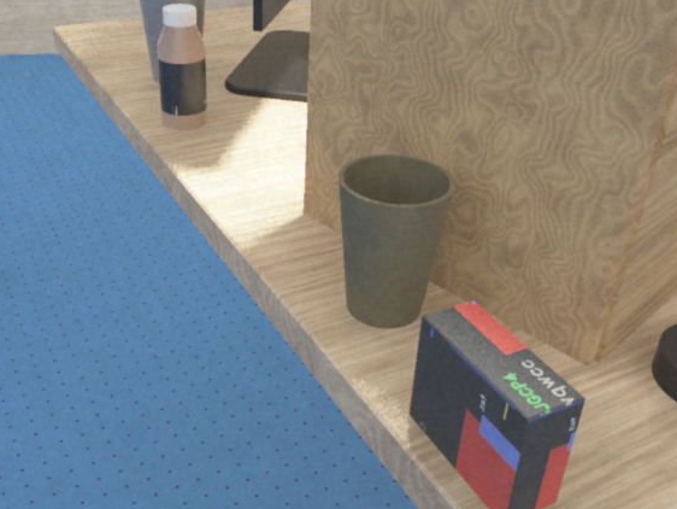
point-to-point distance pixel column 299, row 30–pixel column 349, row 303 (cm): 63
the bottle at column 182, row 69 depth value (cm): 70
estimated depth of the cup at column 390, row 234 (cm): 45
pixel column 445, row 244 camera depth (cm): 52
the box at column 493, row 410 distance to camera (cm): 36
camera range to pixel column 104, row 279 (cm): 172
